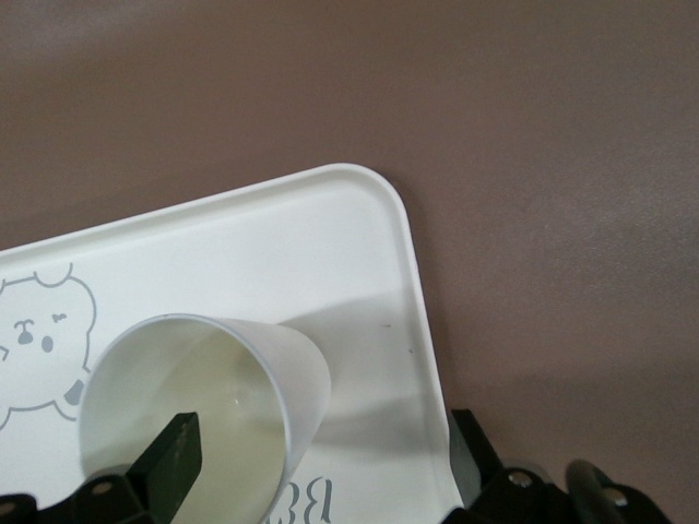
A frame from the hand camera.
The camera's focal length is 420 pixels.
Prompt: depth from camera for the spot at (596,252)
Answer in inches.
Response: About 7.3 in.

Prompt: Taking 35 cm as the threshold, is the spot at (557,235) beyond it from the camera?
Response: Nope.

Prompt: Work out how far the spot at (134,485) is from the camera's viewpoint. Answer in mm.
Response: About 112 mm.

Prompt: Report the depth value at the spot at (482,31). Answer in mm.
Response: About 203 mm.

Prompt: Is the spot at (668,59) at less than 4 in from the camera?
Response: Nope.

